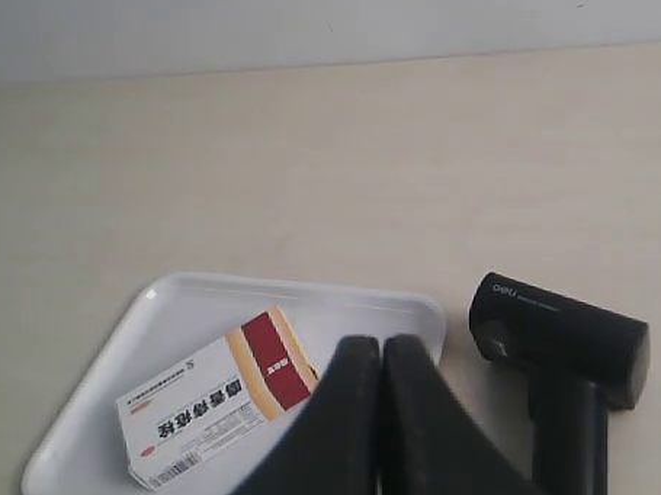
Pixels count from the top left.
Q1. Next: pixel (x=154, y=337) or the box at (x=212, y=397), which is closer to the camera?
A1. The box at (x=212, y=397) is nearer the lens.

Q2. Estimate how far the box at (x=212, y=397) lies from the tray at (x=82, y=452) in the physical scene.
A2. About 4.2in.

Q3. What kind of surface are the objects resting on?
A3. They are resting on a plain, light beige tabletop.

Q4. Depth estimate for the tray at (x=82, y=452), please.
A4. Depth: 19.2in.

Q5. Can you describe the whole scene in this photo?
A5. A white tray holds a small white carton with a dark red and tan band and Chinese printing. To its right is a black device marked "deli" with a cylindrical head and a dark upright part below it. A blurry dark gripper pokes in from the bottom edge, and a plain pale grey area runs along the top.

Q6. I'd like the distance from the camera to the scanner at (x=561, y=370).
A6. Approximately 15.6in.

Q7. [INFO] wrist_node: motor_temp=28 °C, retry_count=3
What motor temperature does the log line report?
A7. 28 °C

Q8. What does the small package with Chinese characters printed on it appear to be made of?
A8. It appears to be made of thin printed cardboard.

